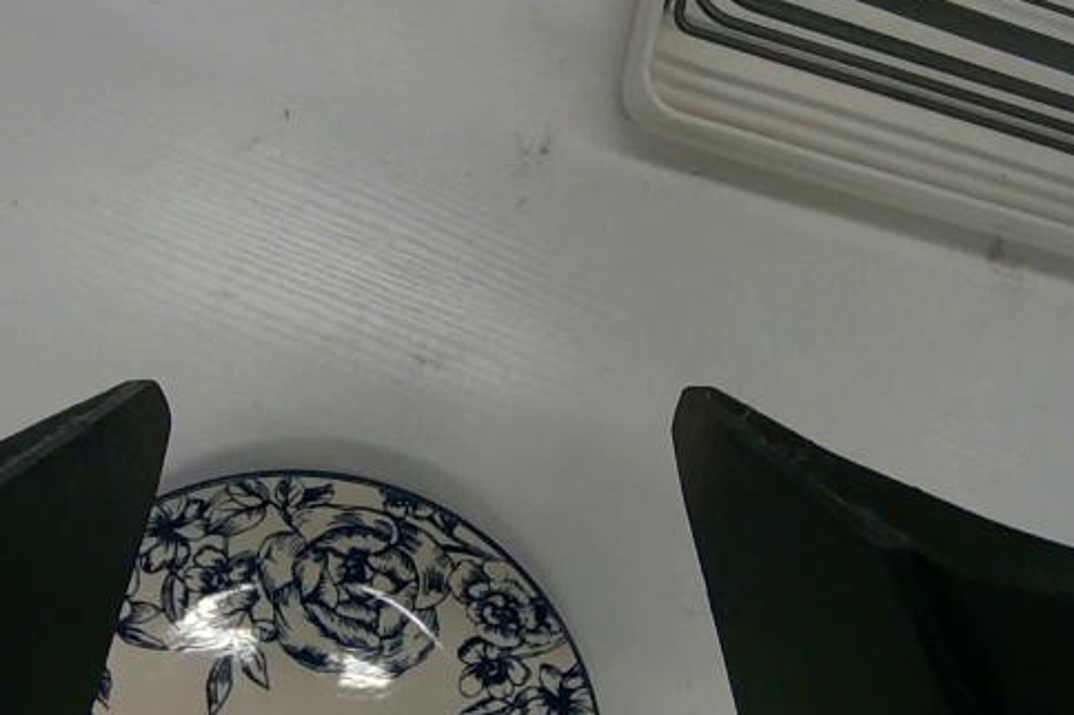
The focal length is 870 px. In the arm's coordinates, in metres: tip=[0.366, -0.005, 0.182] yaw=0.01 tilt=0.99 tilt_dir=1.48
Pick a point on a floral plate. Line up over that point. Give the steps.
Floral plate: at (331, 653)
Spot straight below the gripper: (365, 394)
Offset right in the picture ≈ -0.010 m
Offset up in the picture ≈ -0.089 m
Picture right, in the arm's axes = (cos(yaw), sin(yaw)) = (cos(0.01), sin(0.01)) = (1.000, 0.010)
Picture up, in the arm's axes = (-sin(yaw), cos(yaw)) = (-0.010, 1.000)
Move = offset right × picture right + offset up × picture up = -0.010 × (1.000, 0.010) + (-0.089) × (-0.010, 1.000) = (-0.009, -0.089) m
New position = tip + move = (0.366, -0.005) + (-0.009, -0.089) = (0.357, -0.094) m
Distance to move = √((-0.009)² + (-0.089)²) = 0.089 m
Lined up before the move (within 0.02 m)? 0.089 ≥ 0.02, so no
